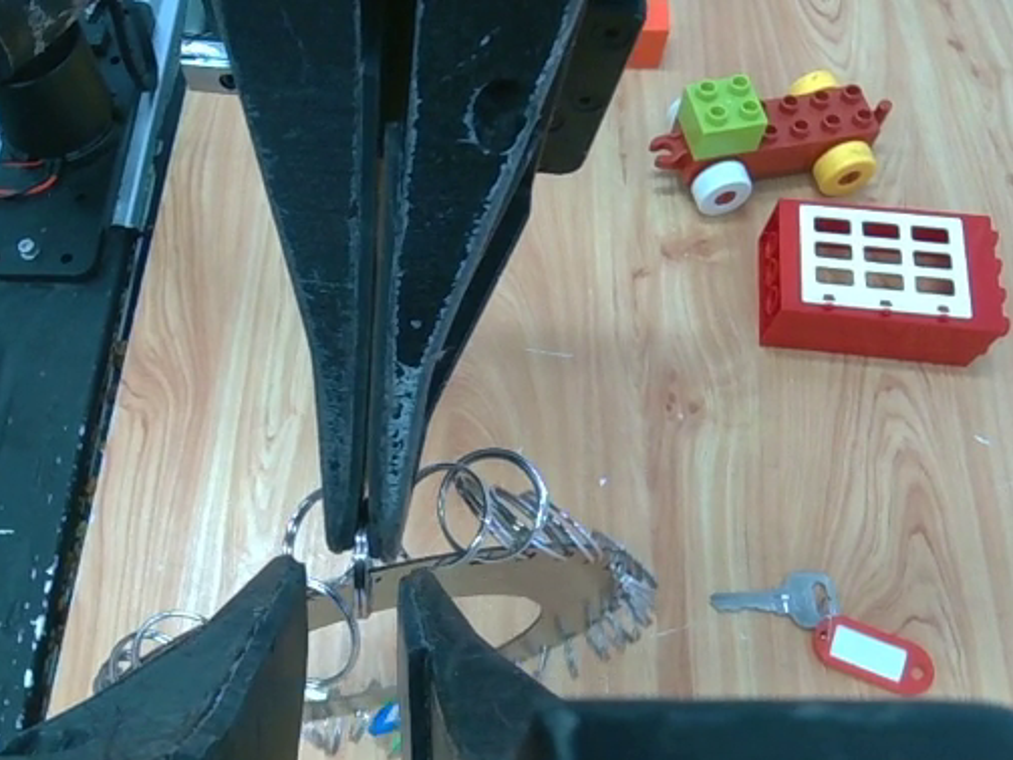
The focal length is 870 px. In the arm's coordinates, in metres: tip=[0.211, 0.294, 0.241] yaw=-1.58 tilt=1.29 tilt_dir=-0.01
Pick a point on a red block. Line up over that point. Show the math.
Red block: at (881, 277)
Going straight down, the gripper lands at: (383, 743)
Gap right in the image: about 0.229 m
Gap up in the image: about 0.196 m
Image right, in the arm's axes = (cos(yaw), sin(yaw)) = (cos(-1.58), sin(-1.58)) = (-0.009, -1.000)
Image up, in the arm's axes = (-sin(yaw), cos(yaw)) = (1.000, -0.009)
Move = gap right * image right + gap up * image up = 0.229 * (-0.009, -1.000) + 0.196 * (1.000, -0.009) = (0.194, -0.231) m
New position = tip + move = (0.211, 0.294) + (0.194, -0.231) = (0.405, 0.063) m
Distance to move = sqrt(0.194^2 + (-0.231)^2) = 0.302 m
Lined up before moving (within 0.02 m)? 0.302 >= 0.02, so no
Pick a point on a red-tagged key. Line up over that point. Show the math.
Red-tagged key: at (858, 650)
Going straight down, the gripper lands at: (383, 743)
Gap right in the image: about 0.199 m
Gap up in the image: about 0.034 m
Image right, in the arm's axes = (cos(yaw), sin(yaw)) = (cos(-1.58), sin(-1.58)) = (-0.009, -1.000)
Image up, in the arm's axes = (-sin(yaw), cos(yaw)) = (1.000, -0.009)
Move = gap right * image right + gap up * image up = 0.199 * (-0.009, -1.000) + 0.034 * (1.000, -0.009) = (0.032, -0.199) m
New position = tip + move = (0.211, 0.294) + (0.032, -0.199) = (0.243, 0.095) m
Distance to move = sqrt(0.032^2 + (-0.199)^2) = 0.202 m
Lined up before moving (within 0.02 m)? 0.202 >= 0.02, so no
